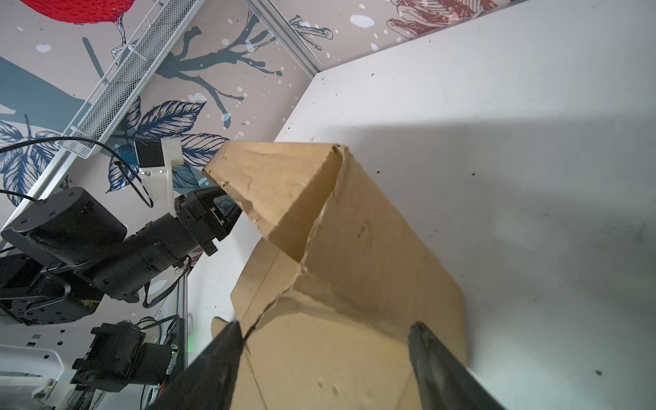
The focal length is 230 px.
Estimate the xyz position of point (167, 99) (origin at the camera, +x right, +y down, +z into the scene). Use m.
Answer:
(-0.425, -0.255, 0.613)

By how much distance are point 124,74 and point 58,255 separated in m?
0.492

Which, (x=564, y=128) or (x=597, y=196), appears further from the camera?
(x=564, y=128)

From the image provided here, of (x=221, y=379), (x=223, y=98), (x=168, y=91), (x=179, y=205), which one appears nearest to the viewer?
(x=221, y=379)

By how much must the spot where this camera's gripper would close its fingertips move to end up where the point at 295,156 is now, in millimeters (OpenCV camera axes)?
(-15, -72, 24)

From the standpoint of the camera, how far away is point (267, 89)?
0.725 meters

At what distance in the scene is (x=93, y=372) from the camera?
359mm

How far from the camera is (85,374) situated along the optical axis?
0.355m

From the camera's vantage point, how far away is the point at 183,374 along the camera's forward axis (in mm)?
67

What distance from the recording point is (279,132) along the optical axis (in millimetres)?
709

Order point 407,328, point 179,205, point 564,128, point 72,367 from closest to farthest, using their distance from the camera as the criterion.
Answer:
point 407,328
point 564,128
point 179,205
point 72,367

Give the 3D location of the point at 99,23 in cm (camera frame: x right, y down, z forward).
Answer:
(-51.5, -37.8, 52.0)

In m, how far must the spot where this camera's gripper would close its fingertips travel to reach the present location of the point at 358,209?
0.050

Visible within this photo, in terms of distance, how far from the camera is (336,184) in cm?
9.5

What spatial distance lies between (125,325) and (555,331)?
1.979ft

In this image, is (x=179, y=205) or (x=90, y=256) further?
(x=179, y=205)

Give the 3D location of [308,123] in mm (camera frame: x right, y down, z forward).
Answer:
(-47, -184, 581)

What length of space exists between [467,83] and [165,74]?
693 millimetres

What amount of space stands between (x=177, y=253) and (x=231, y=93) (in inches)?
21.19

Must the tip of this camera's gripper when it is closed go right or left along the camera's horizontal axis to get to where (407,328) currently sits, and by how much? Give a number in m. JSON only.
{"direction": "right", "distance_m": 0.041}

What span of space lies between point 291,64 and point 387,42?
1.141 ft

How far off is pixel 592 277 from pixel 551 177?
0.237 feet

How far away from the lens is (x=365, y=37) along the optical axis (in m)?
0.538

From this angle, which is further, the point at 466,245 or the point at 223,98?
the point at 223,98

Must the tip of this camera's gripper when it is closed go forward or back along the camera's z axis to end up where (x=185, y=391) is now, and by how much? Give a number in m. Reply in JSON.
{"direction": "back", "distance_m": 0.033}

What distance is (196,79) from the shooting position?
631 millimetres

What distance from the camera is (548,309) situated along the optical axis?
14.7 centimetres
